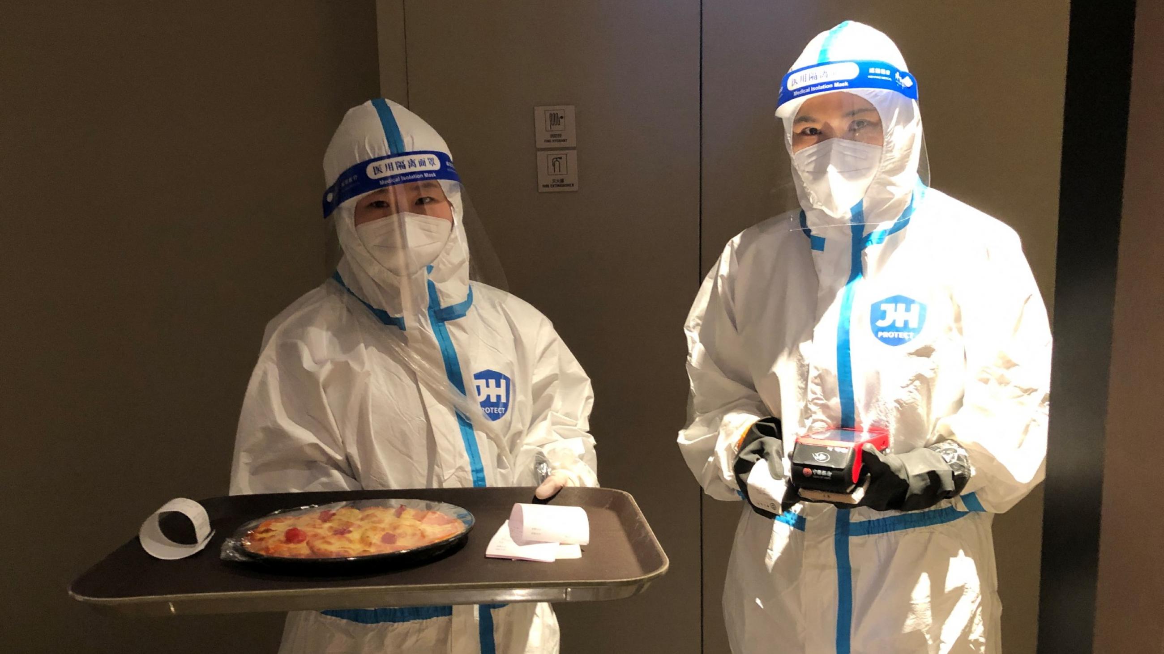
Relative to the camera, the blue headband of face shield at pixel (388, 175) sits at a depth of 1.48 metres.
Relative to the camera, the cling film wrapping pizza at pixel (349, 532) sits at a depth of 1.21 metres.
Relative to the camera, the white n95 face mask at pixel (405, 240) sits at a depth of 1.48 metres.
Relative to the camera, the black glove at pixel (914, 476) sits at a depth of 1.31 metres.
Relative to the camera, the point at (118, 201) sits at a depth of 1.65 metres.
